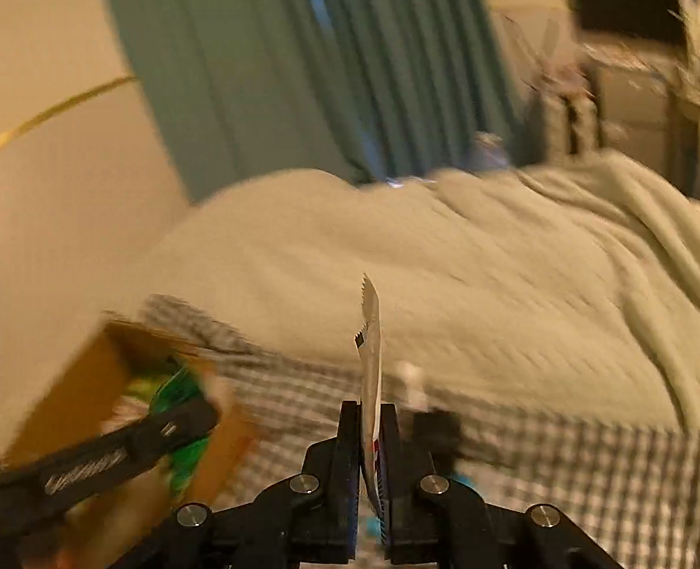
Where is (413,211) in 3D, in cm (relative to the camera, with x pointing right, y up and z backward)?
(11.5, 13.5, -64.5)

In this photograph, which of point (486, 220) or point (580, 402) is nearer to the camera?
point (580, 402)

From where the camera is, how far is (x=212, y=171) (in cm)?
115.2

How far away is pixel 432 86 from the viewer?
1.99 metres

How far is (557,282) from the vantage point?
0.41 meters

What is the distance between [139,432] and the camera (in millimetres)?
126

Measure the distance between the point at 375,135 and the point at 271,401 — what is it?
2.21 metres

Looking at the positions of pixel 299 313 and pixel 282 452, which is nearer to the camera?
pixel 282 452

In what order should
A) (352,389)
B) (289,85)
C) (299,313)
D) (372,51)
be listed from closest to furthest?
(352,389)
(299,313)
(289,85)
(372,51)

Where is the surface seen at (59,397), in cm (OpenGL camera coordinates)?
(-38.0, -13.3, -33.8)

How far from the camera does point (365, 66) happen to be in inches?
79.77

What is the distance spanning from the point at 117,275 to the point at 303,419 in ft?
2.25

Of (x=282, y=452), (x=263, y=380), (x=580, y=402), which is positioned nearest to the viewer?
(x=580, y=402)

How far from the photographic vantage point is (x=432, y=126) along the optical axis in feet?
7.06

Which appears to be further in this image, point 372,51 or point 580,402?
point 372,51

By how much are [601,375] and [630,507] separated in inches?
5.14

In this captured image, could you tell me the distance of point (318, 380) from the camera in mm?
407

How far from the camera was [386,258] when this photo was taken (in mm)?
557

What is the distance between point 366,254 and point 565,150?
1.57 meters

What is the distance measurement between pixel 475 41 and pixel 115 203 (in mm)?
2008

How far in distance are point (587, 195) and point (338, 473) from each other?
0.63 m

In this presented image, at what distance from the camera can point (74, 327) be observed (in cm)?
56.3

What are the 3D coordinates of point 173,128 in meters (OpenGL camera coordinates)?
(-0.563, 0.511, -0.985)
